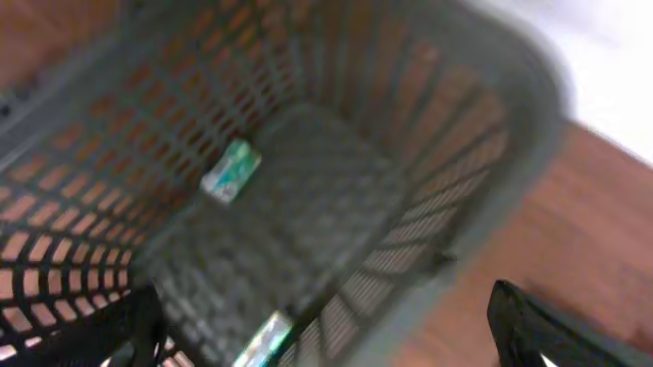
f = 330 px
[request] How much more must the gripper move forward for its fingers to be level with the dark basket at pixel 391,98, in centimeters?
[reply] 28.3 centimeters from the fingertips.
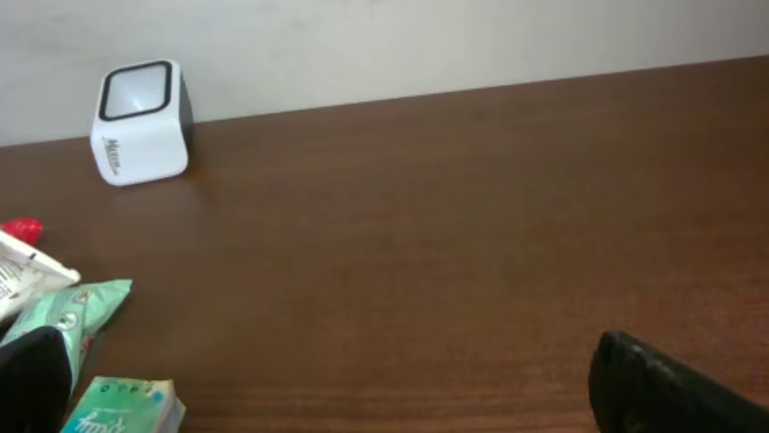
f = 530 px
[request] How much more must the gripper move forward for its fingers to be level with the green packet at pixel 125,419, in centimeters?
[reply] 11.3 centimeters from the fingertips.
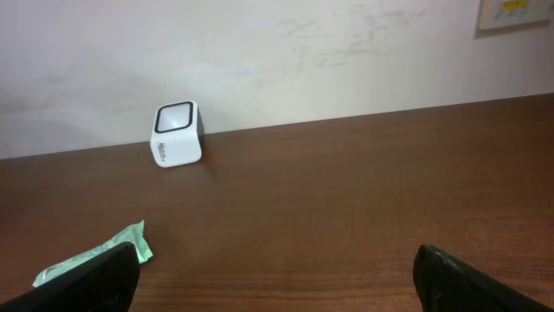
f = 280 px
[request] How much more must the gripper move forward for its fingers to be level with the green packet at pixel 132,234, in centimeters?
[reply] 20.4 centimeters from the fingertips.
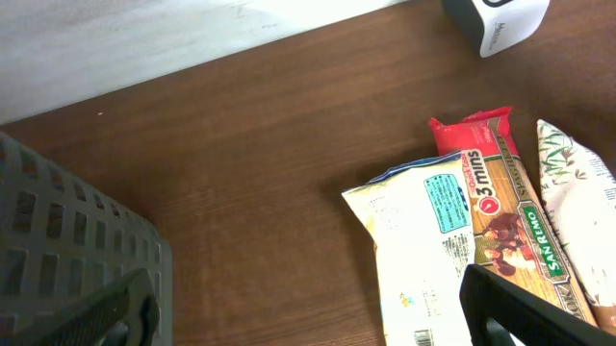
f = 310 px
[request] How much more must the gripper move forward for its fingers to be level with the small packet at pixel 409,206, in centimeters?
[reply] 20.8 centimeters from the fingertips.
